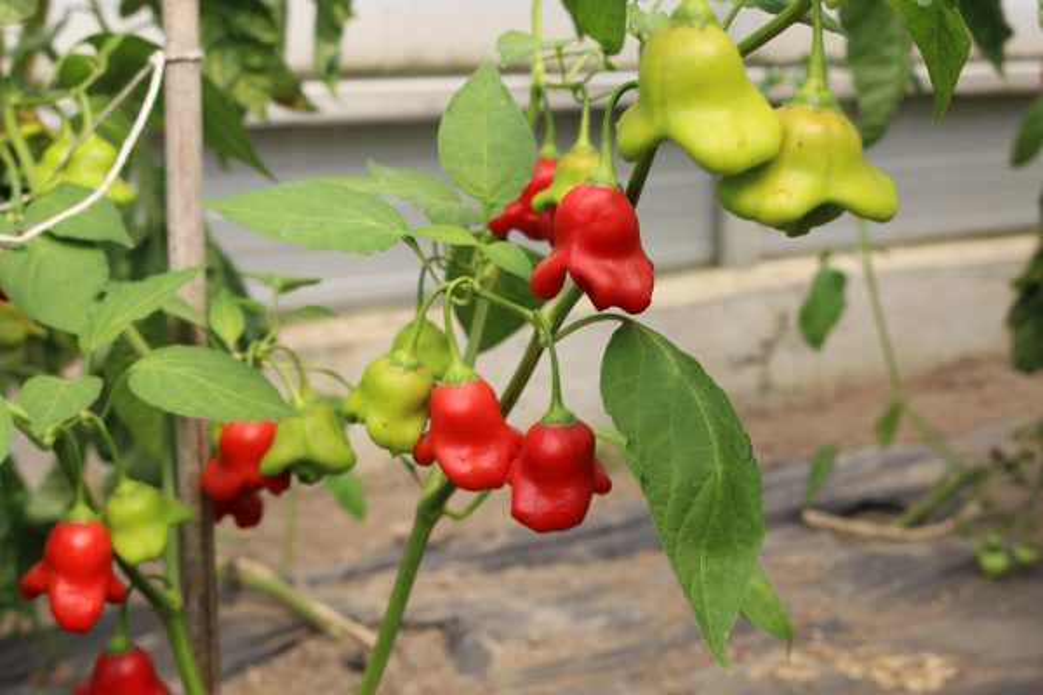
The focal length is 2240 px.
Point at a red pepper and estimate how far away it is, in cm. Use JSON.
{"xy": [598, 251], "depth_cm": 76.0}
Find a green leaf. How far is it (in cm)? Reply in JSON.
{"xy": [689, 471], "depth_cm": 76.9}
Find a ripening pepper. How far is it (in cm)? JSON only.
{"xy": [812, 176], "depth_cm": 72.7}
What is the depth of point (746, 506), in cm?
77.7
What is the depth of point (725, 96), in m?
0.722
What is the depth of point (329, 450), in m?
0.931
